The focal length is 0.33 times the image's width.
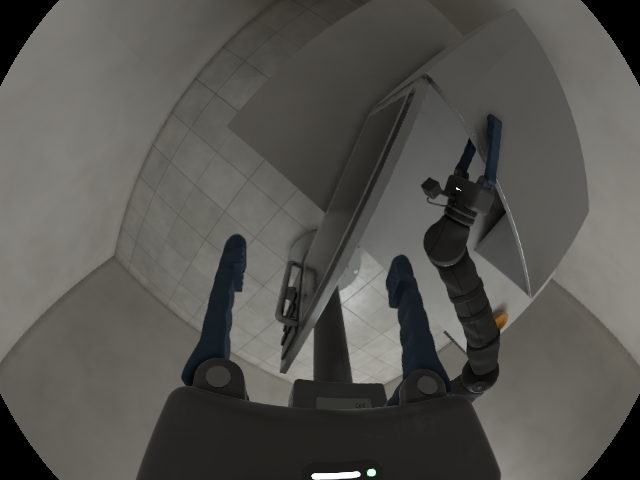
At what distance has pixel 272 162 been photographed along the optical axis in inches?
24.19

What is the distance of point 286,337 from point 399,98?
22.98 inches

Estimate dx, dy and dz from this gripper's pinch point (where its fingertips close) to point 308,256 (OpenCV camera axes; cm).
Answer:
(-3.6, 3.4, 50.1)

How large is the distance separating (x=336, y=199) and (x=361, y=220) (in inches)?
9.65

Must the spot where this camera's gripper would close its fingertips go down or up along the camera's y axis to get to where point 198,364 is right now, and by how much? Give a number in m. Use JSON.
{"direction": "down", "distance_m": 0.028}

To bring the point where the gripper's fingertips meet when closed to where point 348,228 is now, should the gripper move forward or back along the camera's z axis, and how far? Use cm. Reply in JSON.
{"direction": "forward", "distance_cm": 17.3}

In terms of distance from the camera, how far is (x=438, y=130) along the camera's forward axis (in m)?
0.57

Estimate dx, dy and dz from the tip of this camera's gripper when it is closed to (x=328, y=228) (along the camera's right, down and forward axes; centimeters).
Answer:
(2.1, -4.6, 34.6)

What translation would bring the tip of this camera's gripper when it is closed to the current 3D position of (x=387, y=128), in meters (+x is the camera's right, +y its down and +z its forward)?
(0.117, -0.210, 0.145)

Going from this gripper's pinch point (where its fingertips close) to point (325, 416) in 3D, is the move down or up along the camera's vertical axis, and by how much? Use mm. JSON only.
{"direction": "down", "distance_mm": 29}

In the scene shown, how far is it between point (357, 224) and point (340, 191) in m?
0.24

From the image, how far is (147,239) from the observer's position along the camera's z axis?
1486 millimetres

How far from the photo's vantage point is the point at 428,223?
70.0 cm

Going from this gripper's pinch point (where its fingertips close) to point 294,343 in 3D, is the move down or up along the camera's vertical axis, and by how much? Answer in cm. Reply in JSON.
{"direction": "down", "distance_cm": 21.5}

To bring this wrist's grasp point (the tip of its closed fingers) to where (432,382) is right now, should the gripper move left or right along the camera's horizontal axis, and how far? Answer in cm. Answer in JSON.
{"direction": "right", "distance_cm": 4.4}

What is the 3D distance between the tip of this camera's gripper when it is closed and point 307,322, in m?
0.27

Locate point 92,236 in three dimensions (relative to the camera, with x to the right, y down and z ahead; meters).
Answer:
(-1.867, -0.029, 1.036)

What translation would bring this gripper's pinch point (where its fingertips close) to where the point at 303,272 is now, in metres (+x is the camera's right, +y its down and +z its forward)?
(-0.053, 0.088, 0.513)

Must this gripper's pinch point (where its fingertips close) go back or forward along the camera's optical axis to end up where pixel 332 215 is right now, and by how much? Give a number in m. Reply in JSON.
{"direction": "forward", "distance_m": 0.356}

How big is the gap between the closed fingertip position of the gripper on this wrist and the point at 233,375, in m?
0.12
